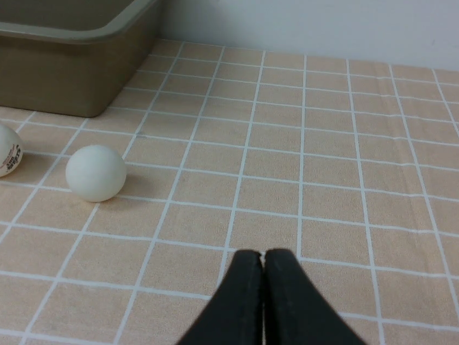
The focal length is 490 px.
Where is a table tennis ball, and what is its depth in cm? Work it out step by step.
Position in the image: (96, 168)
Edges: (65, 173), (126, 173)
Span in pixels = 126 - 65 = 61 px
True span ≈ 3.9 cm
Depth = focal length × true span / span in pixels = 490 × 3.9 / 61 = 31.3 cm
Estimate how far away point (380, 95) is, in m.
0.509
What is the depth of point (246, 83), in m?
0.512
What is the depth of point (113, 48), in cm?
40.3
